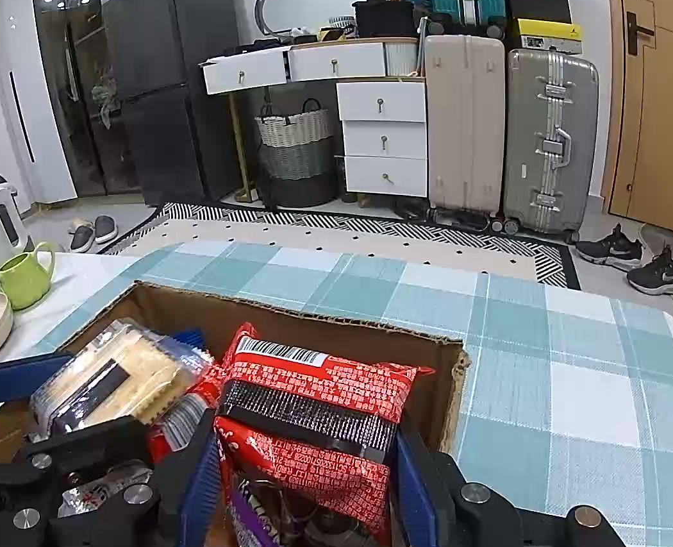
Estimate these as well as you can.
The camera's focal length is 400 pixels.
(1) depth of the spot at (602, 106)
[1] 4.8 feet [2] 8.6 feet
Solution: [1] 4.8 feet
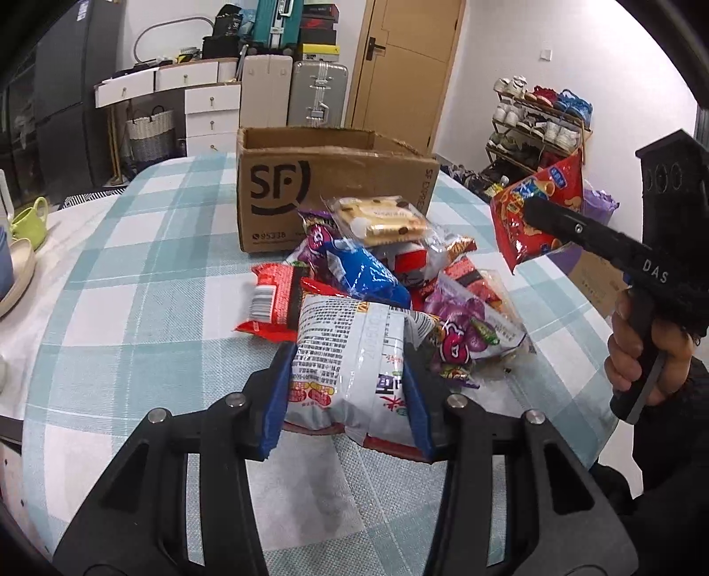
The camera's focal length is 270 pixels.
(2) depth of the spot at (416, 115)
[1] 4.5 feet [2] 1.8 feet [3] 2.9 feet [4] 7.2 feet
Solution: [4] 7.2 feet
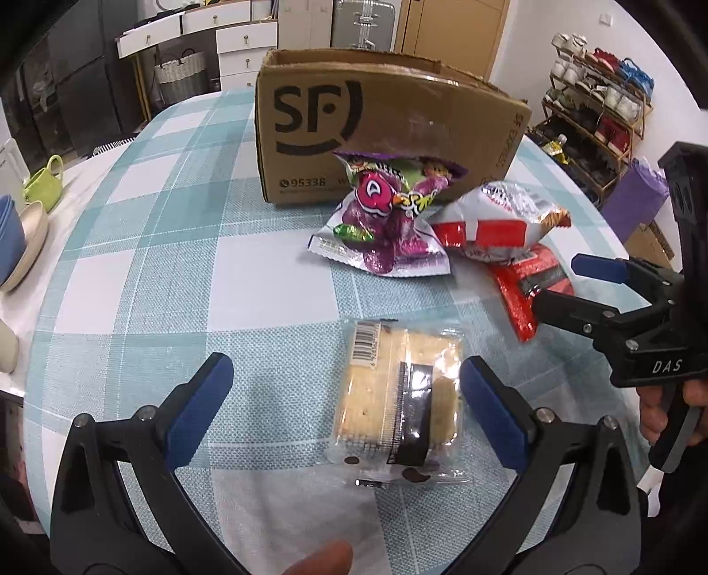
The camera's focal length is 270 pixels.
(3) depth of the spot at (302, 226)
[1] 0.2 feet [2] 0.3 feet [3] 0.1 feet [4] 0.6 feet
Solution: [4] 0.6 feet
